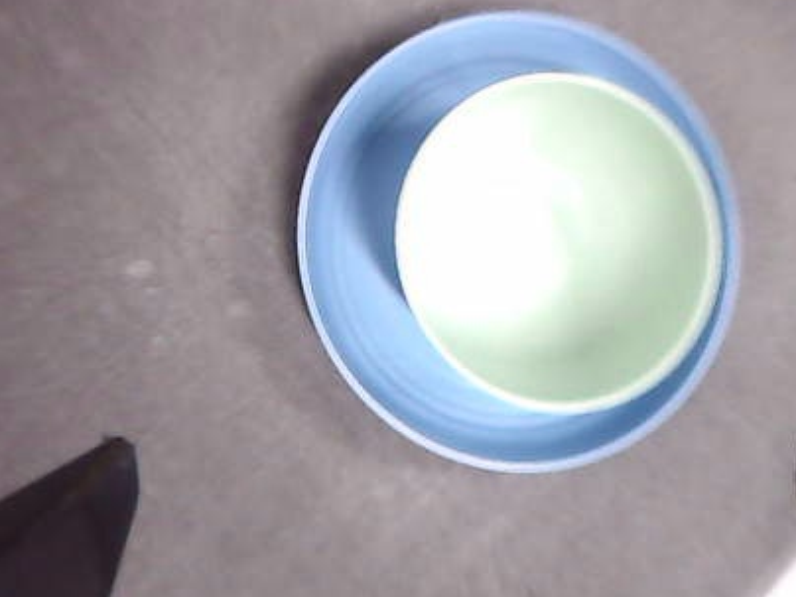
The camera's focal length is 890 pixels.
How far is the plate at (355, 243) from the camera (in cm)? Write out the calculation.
Actual size ≈ 20.0 cm
Edges: (517, 12), (517, 471)
Size in the image = 471 − 12 = 459 px
Depth = focal length × actual size ÷ size in the image = 890 × 20.0 ÷ 459 = 38.8 cm
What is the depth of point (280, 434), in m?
0.377
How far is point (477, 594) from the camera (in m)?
0.391
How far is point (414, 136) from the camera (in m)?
0.404
